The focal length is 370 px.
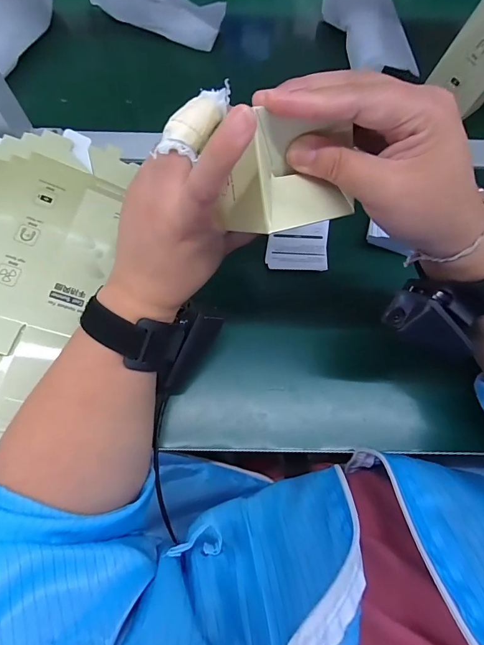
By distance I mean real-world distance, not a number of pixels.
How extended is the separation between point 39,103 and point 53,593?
0.537 meters

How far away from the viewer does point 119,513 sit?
247 mm

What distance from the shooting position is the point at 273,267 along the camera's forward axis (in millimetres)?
357

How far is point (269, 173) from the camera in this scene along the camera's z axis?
0.189 m

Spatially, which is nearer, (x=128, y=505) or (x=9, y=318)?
(x=128, y=505)

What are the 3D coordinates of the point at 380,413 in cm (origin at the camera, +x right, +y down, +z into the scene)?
(11.8, 7.7, 32.6)

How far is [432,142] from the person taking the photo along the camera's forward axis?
167mm

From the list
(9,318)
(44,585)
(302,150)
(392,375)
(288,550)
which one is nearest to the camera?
(302,150)

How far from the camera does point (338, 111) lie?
0.163 metres

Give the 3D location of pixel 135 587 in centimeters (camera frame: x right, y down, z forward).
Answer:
(-6.1, 14.9, 21.9)

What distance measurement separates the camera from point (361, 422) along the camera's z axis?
32.3 centimetres

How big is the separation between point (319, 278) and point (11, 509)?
0.296 meters

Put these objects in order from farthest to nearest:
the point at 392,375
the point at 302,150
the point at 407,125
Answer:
1. the point at 392,375
2. the point at 302,150
3. the point at 407,125

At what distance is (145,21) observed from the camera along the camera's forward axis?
456 millimetres

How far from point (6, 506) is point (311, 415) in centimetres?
22.7

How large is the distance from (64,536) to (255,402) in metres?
0.164

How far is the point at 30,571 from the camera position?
0.210m

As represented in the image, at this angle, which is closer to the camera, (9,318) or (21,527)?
(21,527)

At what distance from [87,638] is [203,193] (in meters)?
0.218

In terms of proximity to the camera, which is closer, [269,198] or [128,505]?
[269,198]

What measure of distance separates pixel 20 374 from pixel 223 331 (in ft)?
0.578

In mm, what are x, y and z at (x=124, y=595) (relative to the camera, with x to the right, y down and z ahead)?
(-66, 150, 214)

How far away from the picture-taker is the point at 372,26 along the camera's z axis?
43.1 centimetres
